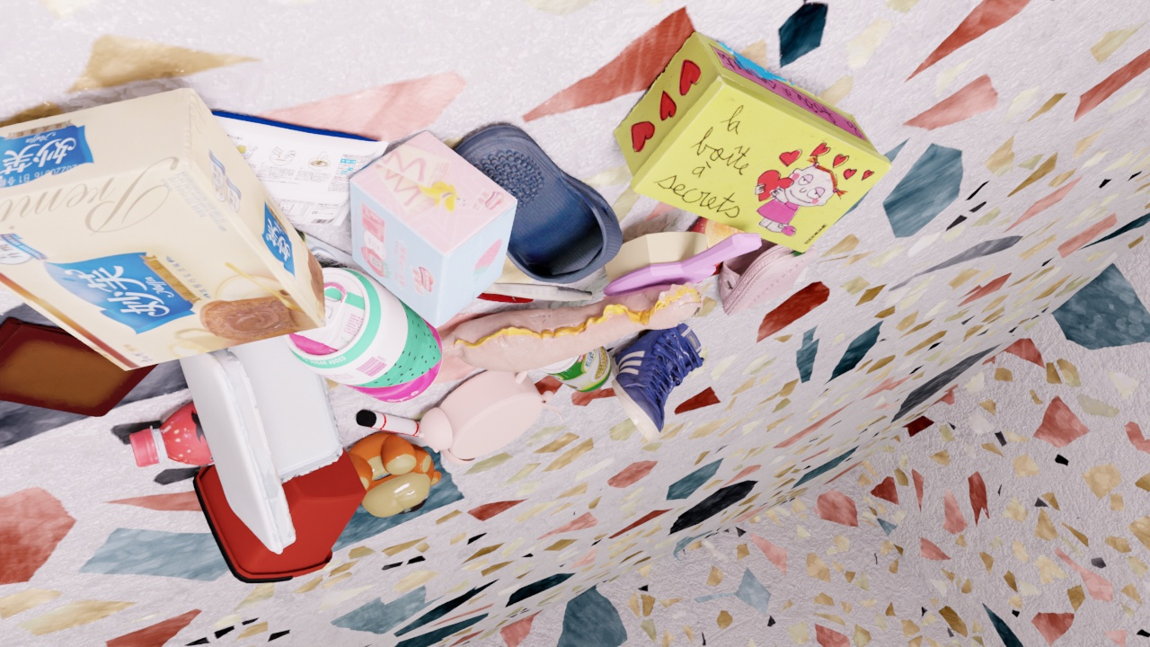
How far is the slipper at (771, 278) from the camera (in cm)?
103.2
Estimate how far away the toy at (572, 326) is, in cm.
84.3
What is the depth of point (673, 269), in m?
0.792
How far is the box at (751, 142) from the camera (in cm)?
72.3
